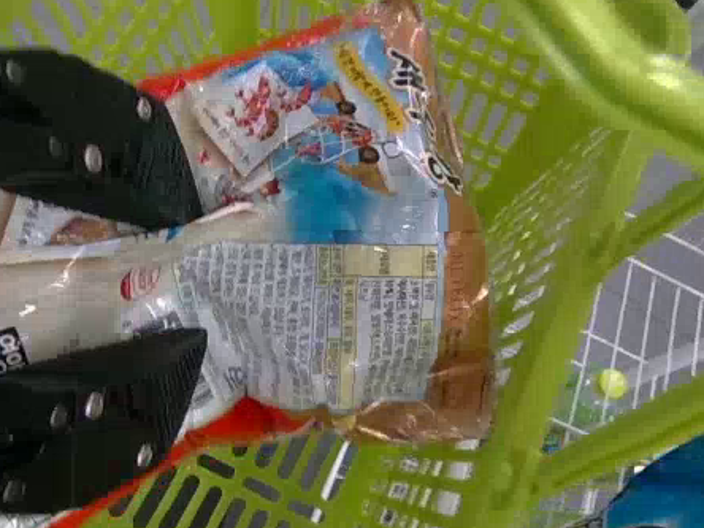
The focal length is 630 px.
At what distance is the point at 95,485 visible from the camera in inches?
5.28

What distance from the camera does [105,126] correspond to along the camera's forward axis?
142 millimetres

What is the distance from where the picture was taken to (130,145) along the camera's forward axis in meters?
0.150

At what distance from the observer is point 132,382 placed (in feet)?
0.452

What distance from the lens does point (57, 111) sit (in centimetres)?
12.9

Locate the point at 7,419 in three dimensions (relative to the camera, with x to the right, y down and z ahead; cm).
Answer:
(-6.0, 2.8, 11.6)

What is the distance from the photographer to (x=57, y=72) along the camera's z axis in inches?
5.06

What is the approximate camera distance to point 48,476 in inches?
4.83

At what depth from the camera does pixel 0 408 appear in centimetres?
11.5

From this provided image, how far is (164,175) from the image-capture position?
0.530 ft
